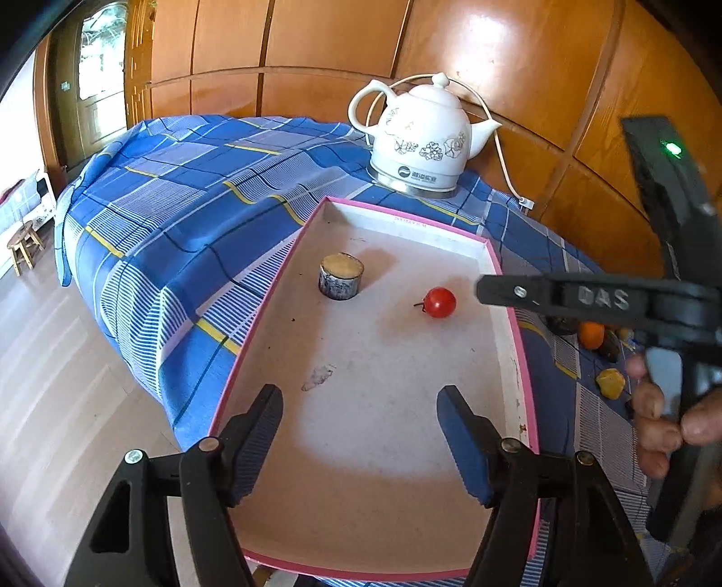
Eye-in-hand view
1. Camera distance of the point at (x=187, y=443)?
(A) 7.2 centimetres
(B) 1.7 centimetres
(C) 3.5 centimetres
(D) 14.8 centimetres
(D)
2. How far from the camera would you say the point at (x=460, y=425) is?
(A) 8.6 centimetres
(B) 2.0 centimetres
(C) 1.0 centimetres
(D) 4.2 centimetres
(A)
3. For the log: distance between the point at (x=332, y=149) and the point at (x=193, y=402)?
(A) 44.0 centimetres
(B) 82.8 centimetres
(A)
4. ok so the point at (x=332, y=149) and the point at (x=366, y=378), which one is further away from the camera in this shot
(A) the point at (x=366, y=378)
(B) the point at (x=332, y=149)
(B)
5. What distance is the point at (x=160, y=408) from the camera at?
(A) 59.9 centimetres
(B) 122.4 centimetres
(A)
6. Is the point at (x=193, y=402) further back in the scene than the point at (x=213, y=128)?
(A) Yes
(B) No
(B)
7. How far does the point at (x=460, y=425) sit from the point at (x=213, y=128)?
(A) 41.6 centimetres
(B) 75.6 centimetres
(B)
